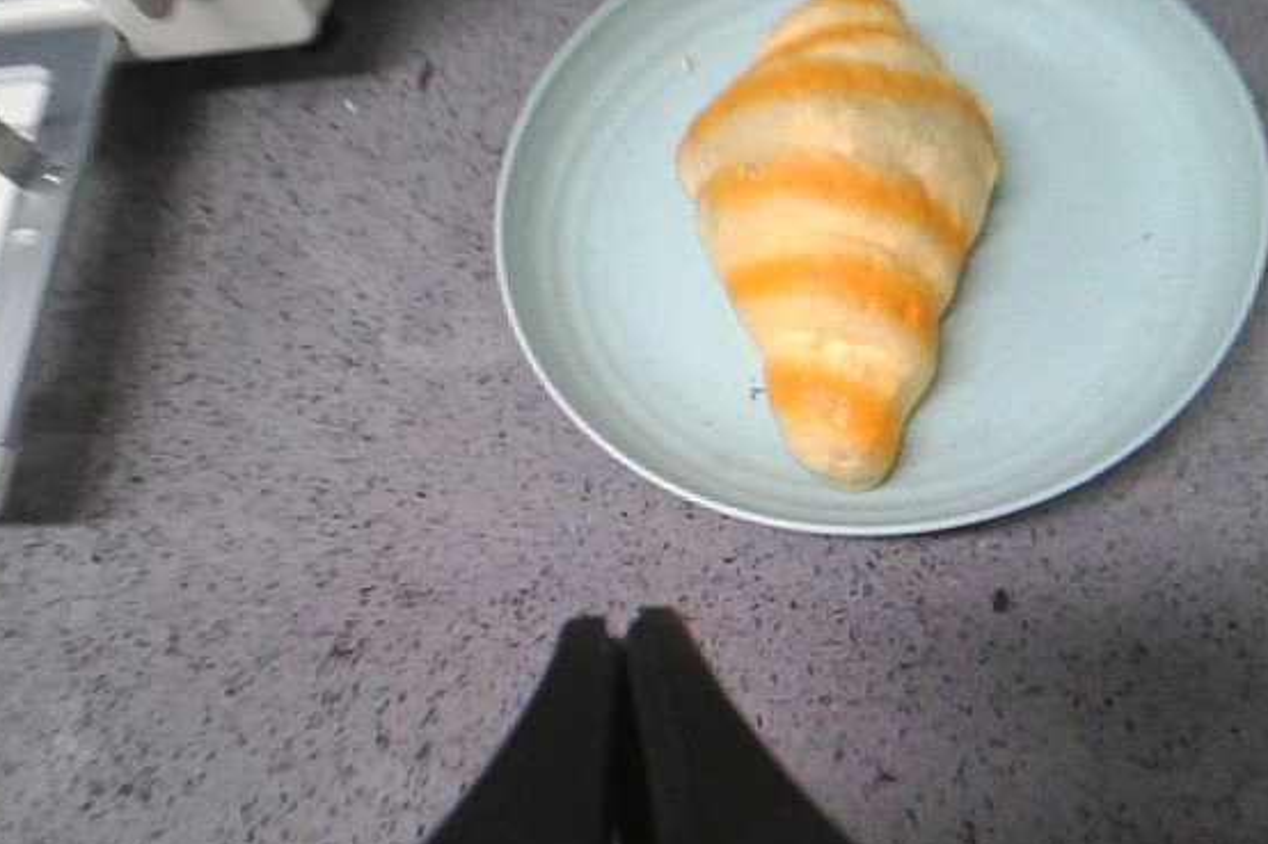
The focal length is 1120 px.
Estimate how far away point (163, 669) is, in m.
0.305
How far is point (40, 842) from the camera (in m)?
0.291
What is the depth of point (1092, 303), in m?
0.296
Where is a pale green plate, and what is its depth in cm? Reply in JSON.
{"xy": [1108, 373], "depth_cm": 28.4}
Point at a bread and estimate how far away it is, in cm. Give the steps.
Position in the image: (843, 213)
Opposite edges: (725, 285), (998, 173)
Size in pixels = √((998 − 725)² + (285 − 173)²) = 295 px
True size ≈ 7.7 cm
Depth = focal length × true size / size in pixels = 1120 × 7.7 / 295 = 29.2 cm
